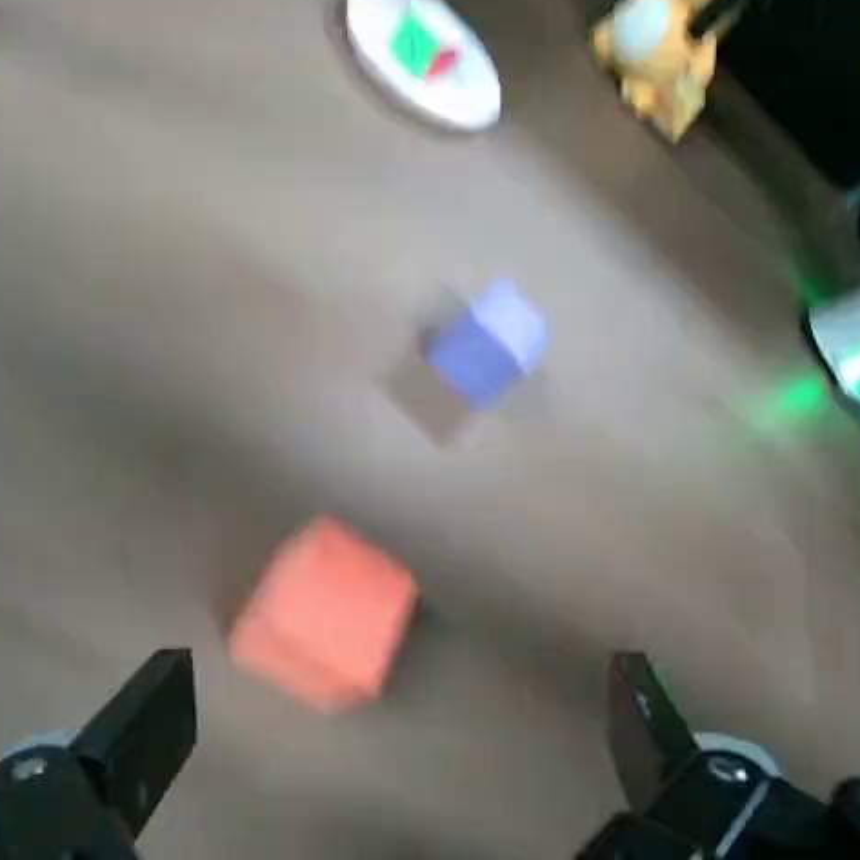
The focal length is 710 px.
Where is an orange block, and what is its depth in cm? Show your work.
Pixel: (324, 611)
Edges: (286, 691), (371, 545)
Span in pixels = √((371 − 286)² + (691 − 545)²) = 169 px
True span ≈ 8.8 cm
Distance from the camera = focal length × true span / span in pixels = 710 × 8.8 / 169 = 37.0 cm
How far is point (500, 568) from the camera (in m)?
0.493
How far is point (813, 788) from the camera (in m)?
0.579
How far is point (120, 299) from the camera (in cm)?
41.3
